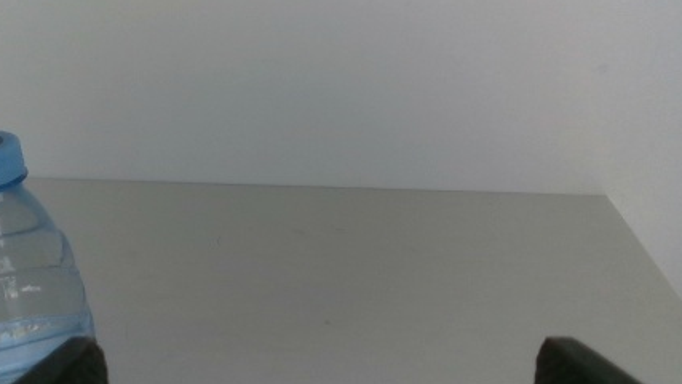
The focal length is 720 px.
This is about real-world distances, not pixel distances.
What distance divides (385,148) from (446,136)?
0.053 meters

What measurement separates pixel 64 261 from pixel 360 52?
36.9 centimetres

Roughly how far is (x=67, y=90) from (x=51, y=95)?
16 mm

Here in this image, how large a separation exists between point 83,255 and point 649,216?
491 millimetres

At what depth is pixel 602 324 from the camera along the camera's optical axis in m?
0.473

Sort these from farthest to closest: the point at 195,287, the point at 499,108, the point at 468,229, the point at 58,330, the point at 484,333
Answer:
the point at 499,108 > the point at 468,229 > the point at 195,287 > the point at 484,333 > the point at 58,330

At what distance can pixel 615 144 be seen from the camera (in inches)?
25.51

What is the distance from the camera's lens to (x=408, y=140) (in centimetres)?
64.6

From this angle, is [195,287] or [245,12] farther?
[245,12]

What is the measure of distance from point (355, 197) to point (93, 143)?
244 mm

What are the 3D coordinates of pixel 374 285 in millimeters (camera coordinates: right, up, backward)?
(23, -65, -505)

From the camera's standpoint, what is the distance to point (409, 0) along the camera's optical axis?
59.5cm

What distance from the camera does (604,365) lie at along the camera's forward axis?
10.8 cm

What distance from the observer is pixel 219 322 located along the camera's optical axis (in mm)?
453

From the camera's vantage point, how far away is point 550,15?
60.2 cm

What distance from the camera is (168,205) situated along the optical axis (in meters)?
0.618

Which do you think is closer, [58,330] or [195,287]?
[58,330]

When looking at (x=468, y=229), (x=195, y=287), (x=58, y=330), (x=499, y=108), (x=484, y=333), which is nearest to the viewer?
(x=58, y=330)

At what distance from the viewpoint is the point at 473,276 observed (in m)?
0.523

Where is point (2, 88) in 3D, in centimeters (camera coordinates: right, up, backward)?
(-30.2, 9.2, -62.3)

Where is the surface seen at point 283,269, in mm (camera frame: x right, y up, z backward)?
(-42, -56, -522)

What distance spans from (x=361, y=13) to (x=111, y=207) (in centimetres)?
26.9

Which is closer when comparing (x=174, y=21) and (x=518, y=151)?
(x=174, y=21)
